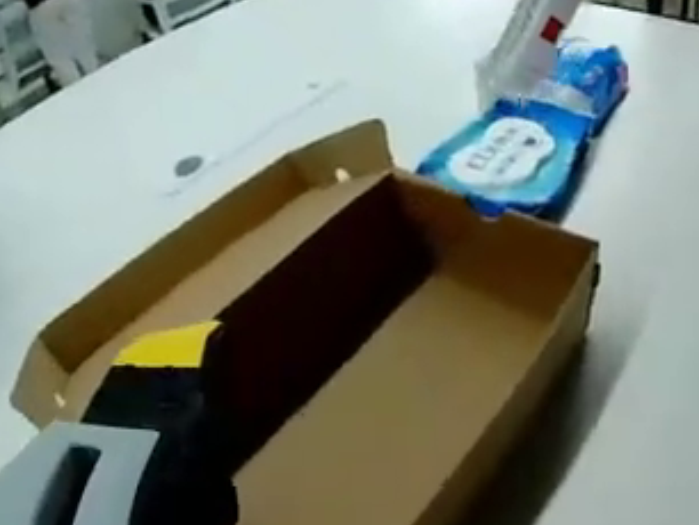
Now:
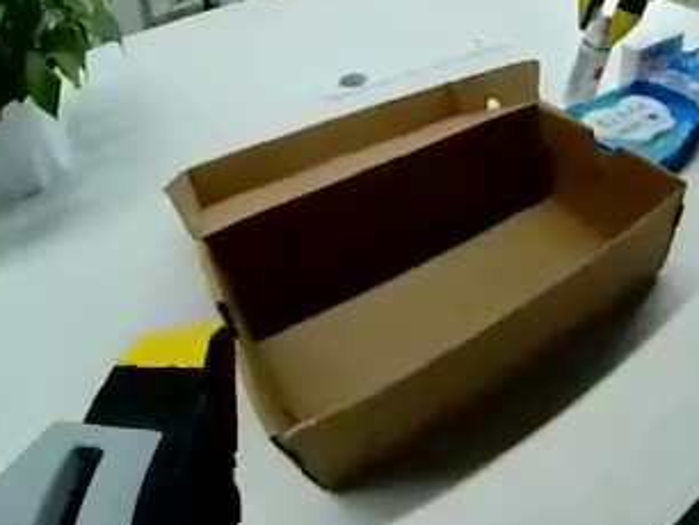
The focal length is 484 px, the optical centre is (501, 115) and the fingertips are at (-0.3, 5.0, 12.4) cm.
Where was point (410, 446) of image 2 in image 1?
out of view
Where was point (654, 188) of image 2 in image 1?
[564, 254]
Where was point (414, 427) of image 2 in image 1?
out of view
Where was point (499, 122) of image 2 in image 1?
[357, 204]
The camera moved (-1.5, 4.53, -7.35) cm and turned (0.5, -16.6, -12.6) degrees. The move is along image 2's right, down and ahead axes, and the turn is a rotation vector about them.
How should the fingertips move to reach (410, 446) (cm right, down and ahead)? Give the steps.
Same point in image 1: out of view, so can't triangulate
Depth ≈ 22.4 cm
Right of the camera ≈ -5.2 cm
Down from the camera ≈ 18.8 cm
Offset = (right, down, depth) - fingertips = (-5.2, 18.8, 22.4) - (-0.3, 5.0, 12.4) = (-4.9, 13.8, 10.0) cm
Is that point where the fingertips would close? no
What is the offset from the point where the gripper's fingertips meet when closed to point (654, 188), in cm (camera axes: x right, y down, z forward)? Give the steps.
Same point in image 1: (564, 254)
Lens distortion: small
With the camera's turn undone = (564, 254) rotated by (-0.5, 16.6, 12.6) degrees = (679, 297)
Shift in y = 297 - 188 = 109 px
Pixels from centre = 297 - 115 = 182 px
Depth = (focal length * move down - pixels from centre * move ahead) / shift = (484 * 4.53 - 182 * (-7.35)) / 109 = (2192.52 - (-1337.7)) / 109 = 3530.22 / 109 = 32.4 cm
Right of the camera ≈ 10.7 cm
Down from the camera ≈ 5.1 cm
Offset = (right, down, depth) - fingertips = (10.7, 5.1, 32.4) - (-0.3, 5.0, 12.4) = (11.0, 0.1, 20.0) cm
Is that point where the fingertips would close? no
